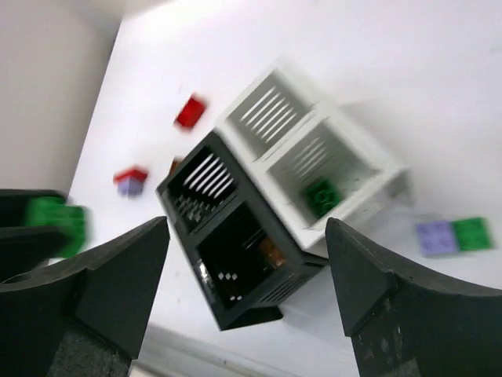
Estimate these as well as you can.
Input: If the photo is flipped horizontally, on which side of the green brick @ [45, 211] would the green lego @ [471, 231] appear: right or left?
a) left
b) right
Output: a) left
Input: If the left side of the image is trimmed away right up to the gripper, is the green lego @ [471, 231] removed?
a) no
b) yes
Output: a) no
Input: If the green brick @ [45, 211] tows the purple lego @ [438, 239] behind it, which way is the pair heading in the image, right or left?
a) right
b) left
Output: b) left
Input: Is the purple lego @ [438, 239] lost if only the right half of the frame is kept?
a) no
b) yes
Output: a) no
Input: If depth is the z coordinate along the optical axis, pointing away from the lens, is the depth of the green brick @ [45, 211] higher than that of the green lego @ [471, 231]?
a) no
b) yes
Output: a) no
